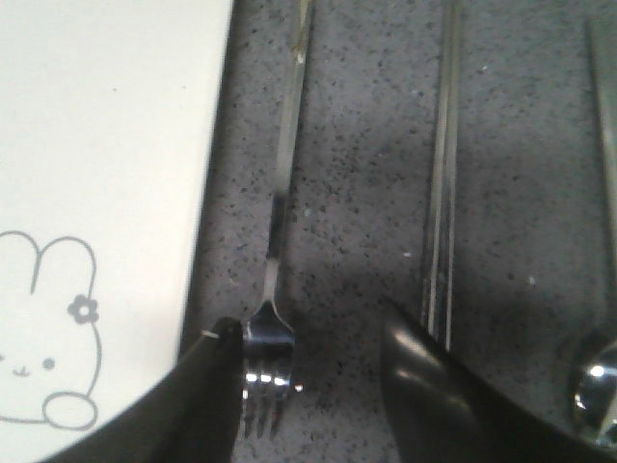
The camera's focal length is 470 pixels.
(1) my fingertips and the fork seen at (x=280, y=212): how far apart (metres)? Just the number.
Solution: 0.089
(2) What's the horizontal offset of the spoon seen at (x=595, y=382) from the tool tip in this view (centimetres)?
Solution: right by 11.5
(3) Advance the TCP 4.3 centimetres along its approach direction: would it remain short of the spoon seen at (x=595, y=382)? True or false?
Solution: True.
